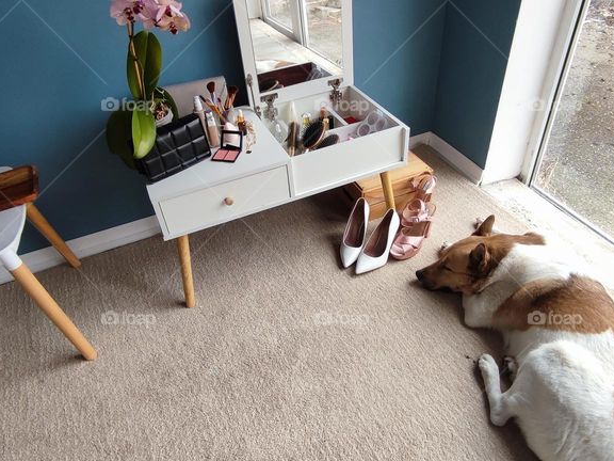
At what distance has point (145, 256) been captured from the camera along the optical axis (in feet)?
6.12

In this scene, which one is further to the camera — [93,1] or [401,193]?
[401,193]

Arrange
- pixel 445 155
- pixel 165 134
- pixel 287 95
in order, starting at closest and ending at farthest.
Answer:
pixel 165 134
pixel 287 95
pixel 445 155

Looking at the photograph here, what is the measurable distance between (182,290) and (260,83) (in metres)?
0.80

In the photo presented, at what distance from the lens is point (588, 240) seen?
71.1 inches

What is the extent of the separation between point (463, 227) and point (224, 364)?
1.09 meters

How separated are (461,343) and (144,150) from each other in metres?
1.11

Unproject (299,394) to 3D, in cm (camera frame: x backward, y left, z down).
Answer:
(-138, 2, 48)

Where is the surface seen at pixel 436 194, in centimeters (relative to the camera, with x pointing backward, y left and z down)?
(-210, -59, -16)

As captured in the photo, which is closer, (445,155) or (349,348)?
(349,348)

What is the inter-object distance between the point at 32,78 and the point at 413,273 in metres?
1.41

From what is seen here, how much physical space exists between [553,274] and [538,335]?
7.5 inches

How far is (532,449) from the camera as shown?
1.17 metres

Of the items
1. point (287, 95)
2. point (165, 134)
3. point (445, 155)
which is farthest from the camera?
point (445, 155)

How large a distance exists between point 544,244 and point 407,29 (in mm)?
1090

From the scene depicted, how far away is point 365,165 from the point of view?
5.27ft

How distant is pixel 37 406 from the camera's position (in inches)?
55.0

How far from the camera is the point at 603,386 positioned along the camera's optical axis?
42.1 inches

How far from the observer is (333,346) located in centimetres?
149

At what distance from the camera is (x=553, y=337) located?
123 cm

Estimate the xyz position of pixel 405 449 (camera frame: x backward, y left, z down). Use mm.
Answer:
(-1230, -263, 581)

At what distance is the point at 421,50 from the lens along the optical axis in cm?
207
